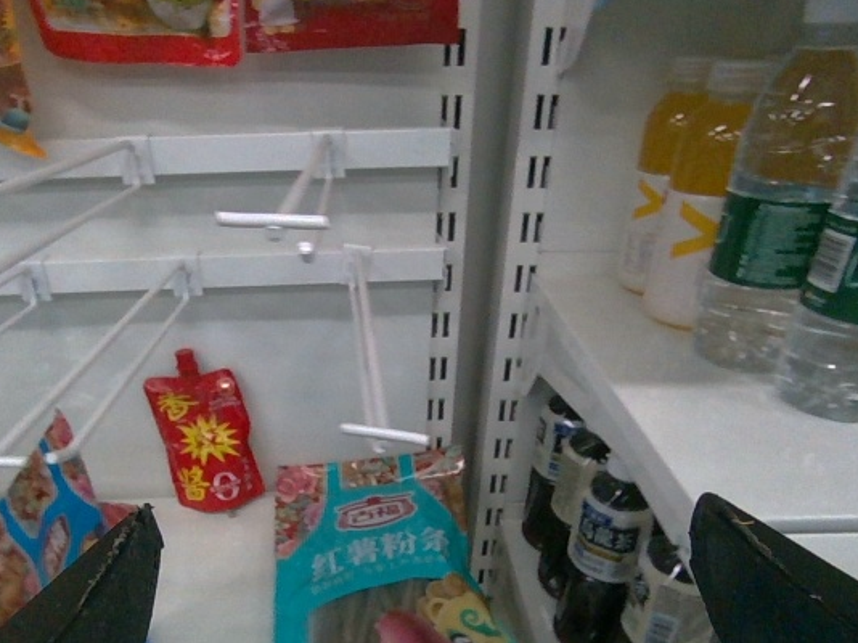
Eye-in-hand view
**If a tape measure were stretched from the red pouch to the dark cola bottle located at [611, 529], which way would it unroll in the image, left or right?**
right

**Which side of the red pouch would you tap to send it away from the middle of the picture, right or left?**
right

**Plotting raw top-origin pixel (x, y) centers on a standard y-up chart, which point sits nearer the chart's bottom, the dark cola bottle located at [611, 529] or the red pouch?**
the red pouch

